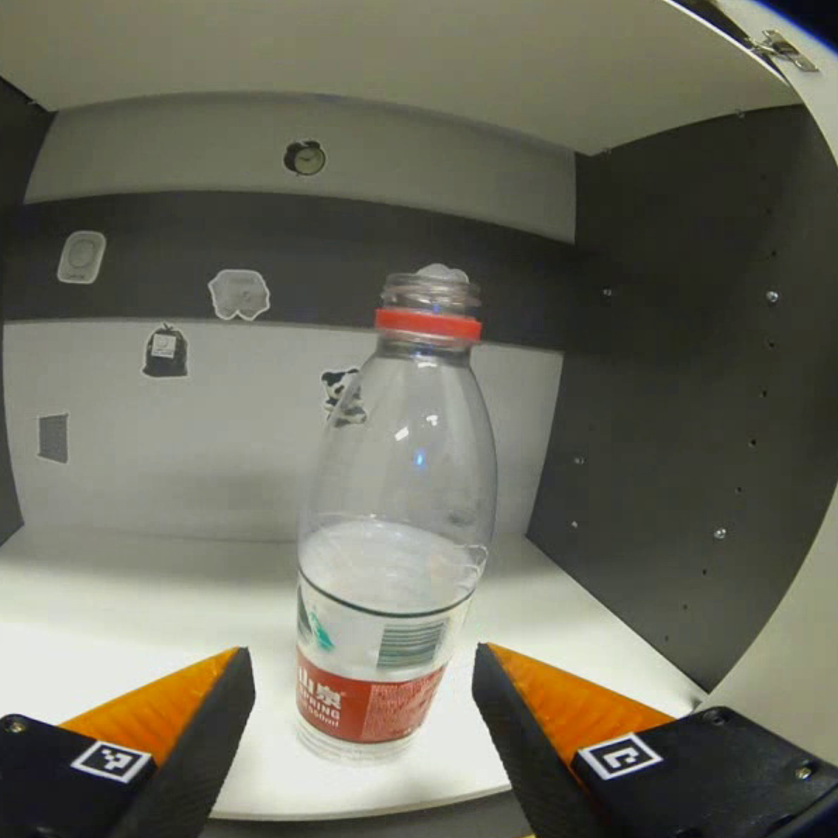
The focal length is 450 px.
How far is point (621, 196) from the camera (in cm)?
27.6
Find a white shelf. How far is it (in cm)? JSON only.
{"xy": [82, 628], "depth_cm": 22.2}
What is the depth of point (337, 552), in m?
0.12
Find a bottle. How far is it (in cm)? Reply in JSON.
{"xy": [392, 531], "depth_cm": 11.9}
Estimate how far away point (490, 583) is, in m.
0.34
